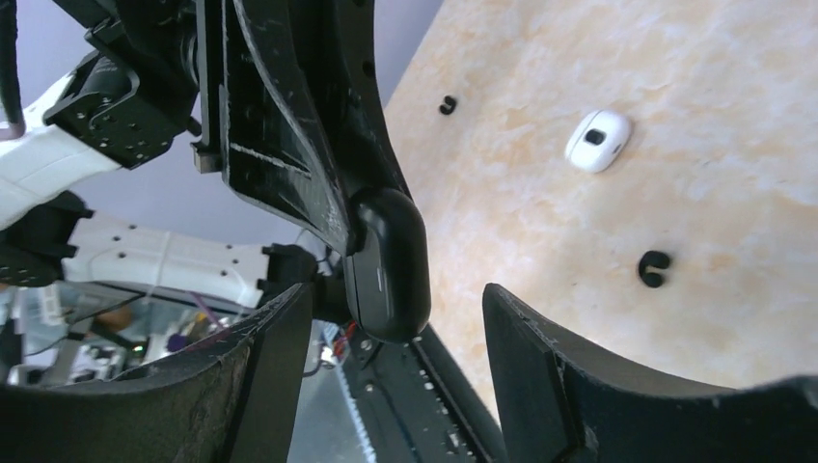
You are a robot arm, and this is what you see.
Advance the TCP 5.5cm along its approach direction: would it remain short of the tiny black hooked earbud at 654,259?
1. No 2. Yes
2.
Check: the tiny black hooked earbud at 654,259 lies to the left of the end effector?
1. No 2. Yes
1.
